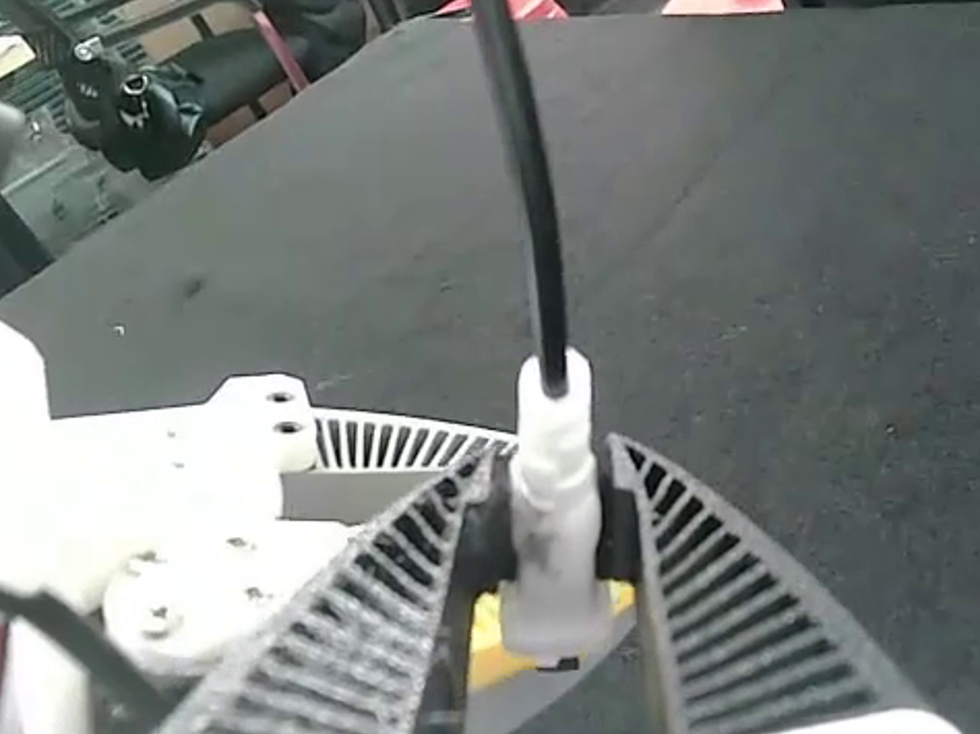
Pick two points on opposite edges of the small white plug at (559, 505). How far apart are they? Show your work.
True size ~ 1.2 cm
Edge pixels: (510, 510), (601, 502)
Size in the image = sqrt((601 - 510)**2 + (510 - 502)**2) = 91 px
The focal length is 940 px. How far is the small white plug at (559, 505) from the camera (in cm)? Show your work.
Depth = focal length * true size / size in the image = 940 * 1.2 / 91 = 12.4 cm
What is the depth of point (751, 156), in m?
0.404
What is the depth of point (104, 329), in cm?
49.7
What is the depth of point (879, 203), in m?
0.347
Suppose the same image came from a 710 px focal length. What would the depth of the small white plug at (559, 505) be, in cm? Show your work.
Depth = focal length * true size / size in the image = 710 * 1.2 / 91 = 9.4 cm
